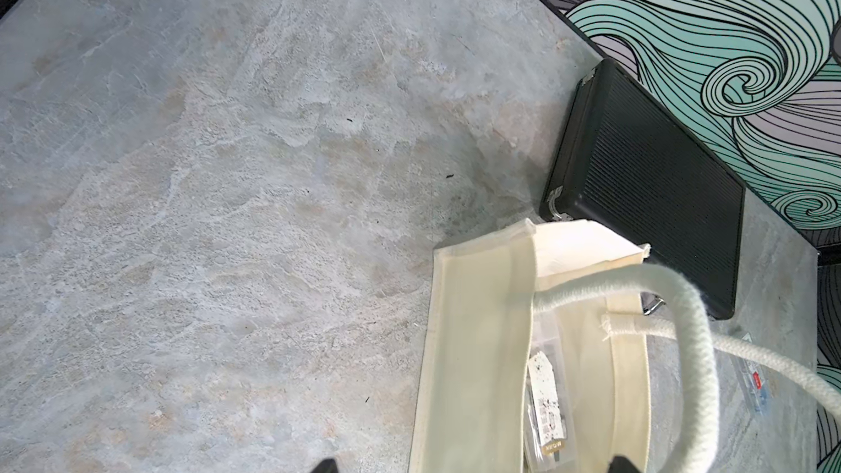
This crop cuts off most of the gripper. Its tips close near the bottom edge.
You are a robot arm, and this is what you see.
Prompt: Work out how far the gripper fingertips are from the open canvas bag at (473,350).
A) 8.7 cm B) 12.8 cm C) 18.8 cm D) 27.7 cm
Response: C

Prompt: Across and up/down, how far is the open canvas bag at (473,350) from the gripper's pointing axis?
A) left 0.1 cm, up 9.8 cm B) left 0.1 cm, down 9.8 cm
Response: B

